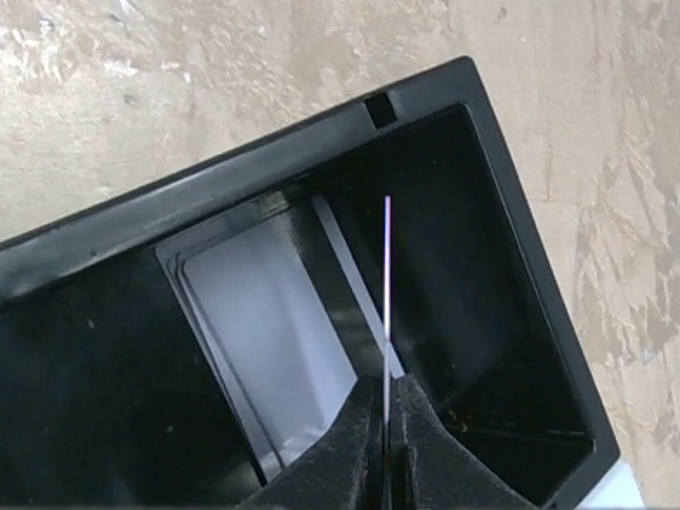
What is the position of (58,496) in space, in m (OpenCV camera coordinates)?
(-0.073, 0.063, 0.177)

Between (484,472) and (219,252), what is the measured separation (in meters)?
0.132

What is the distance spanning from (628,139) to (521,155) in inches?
3.18

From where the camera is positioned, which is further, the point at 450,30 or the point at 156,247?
the point at 450,30

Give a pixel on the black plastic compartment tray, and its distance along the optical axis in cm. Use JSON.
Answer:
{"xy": [85, 377], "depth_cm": 18.4}

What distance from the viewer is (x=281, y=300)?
0.214m

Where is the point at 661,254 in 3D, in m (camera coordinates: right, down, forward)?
(0.166, -0.001, 0.340)

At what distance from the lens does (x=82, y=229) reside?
0.115m

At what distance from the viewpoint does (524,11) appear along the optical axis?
0.300 m

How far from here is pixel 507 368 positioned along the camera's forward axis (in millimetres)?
197

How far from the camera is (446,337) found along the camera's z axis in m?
0.214

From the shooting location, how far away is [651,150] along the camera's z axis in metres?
0.343

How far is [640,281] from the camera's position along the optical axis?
1.078 feet

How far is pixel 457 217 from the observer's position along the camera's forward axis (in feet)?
0.617

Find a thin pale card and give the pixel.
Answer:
(387, 280)

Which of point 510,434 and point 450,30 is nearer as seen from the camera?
point 510,434

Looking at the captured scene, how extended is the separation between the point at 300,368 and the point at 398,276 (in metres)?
0.043

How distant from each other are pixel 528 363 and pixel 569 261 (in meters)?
0.125

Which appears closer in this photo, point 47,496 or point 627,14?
point 47,496
